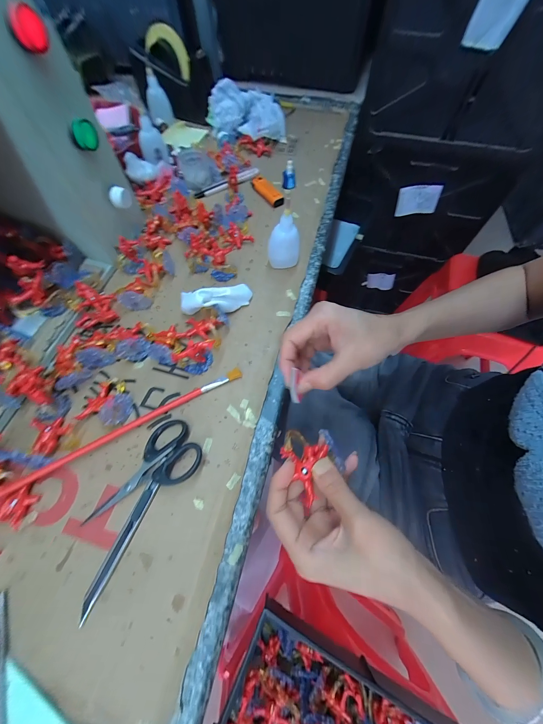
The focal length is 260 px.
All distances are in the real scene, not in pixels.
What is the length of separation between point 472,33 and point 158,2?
0.718m

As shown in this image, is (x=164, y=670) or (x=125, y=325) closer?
(x=164, y=670)

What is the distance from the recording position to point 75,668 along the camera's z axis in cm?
20.7

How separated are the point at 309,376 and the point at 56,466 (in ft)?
0.888

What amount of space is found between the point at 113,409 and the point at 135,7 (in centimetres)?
101.9

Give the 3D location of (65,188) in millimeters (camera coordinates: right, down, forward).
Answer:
(-246, -206, 312)

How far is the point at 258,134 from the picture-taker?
1.716 feet

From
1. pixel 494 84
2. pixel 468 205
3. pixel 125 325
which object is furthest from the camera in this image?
pixel 468 205

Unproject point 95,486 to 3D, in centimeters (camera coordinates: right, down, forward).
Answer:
(-17.9, 12.7, 26.7)

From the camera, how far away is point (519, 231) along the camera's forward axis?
142.8cm

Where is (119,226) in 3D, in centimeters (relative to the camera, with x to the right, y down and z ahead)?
(-22.5, -20.0, 38.6)

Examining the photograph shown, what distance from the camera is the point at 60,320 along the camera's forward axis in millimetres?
343

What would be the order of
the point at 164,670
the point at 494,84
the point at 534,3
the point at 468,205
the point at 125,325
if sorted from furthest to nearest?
the point at 468,205
the point at 494,84
the point at 534,3
the point at 125,325
the point at 164,670

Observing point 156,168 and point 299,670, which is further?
point 156,168

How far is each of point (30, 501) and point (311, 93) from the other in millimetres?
974

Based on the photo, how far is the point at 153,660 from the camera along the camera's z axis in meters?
0.209

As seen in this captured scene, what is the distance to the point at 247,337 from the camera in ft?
1.133

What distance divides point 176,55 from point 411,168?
62.5cm

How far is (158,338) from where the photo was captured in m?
0.322

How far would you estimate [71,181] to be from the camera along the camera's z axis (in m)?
0.311

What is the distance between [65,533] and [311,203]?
0.563 m

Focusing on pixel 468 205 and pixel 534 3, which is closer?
pixel 534 3

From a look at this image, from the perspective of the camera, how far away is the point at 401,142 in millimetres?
661
